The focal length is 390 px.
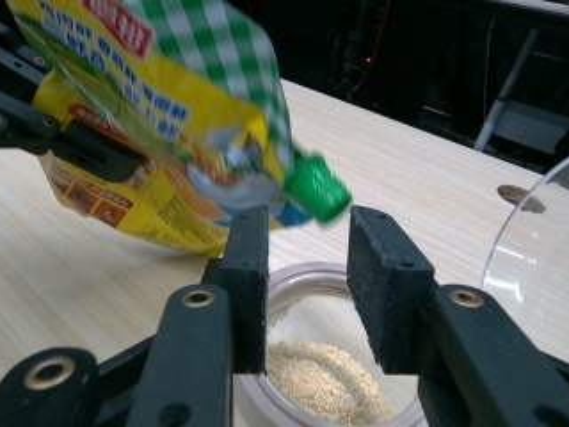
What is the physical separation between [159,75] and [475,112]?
199.8 cm

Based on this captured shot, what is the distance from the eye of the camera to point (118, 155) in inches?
7.78

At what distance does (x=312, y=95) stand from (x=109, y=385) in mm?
595

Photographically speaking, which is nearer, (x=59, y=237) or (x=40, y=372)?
(x=40, y=372)

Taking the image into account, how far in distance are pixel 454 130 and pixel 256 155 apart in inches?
82.04

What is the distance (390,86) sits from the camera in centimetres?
195.7

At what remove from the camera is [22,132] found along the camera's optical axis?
0.173 metres

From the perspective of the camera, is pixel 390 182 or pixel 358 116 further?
pixel 358 116

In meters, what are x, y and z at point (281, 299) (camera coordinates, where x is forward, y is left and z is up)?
(0.161, 0.001, -0.036)

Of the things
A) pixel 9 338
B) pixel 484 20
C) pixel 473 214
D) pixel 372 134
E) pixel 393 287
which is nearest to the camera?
pixel 393 287

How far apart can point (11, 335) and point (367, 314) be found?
0.229 meters

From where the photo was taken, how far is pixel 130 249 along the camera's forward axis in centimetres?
29.1

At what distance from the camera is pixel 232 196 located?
17.0 centimetres

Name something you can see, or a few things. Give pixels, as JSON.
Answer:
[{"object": "small green screw cap", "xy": [319, 189]}]

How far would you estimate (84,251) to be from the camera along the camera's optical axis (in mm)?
284

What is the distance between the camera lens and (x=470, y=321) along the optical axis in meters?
0.064

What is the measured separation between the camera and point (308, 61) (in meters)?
1.702

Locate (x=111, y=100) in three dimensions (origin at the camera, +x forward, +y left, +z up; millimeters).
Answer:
(164, 74, 49)
